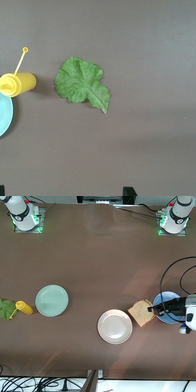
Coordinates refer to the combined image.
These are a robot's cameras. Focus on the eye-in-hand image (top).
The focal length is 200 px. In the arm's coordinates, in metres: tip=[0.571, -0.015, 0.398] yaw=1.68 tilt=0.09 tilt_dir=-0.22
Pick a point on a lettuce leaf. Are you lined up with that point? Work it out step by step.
Lettuce leaf: pixel (83, 85)
Spot straight below the gripper: (77, 110)
Offset right in the image ≈ 0.016 m
Offset up in the image ≈ 0.069 m
Image right, in the arm's axes = (cos(yaw), sin(yaw)) = (cos(1.68), sin(1.68)) = (-0.109, 0.994)
Image up, in the arm's axes = (-sin(yaw), cos(yaw)) = (-0.994, -0.109)
Move = offset right × image right + offset up × image up = 0.016 × (-0.109, 0.994) + 0.069 × (-0.994, -0.109) = (-0.070, 0.008) m
New position = tip + move = (0.571, -0.015) + (-0.070, 0.008) = (0.501, -0.007) m
Length of the move = √((-0.070)² + 0.008²) = 0.070 m
Lined up (within 0.02 m)? 0.070 ≥ 0.02, so no
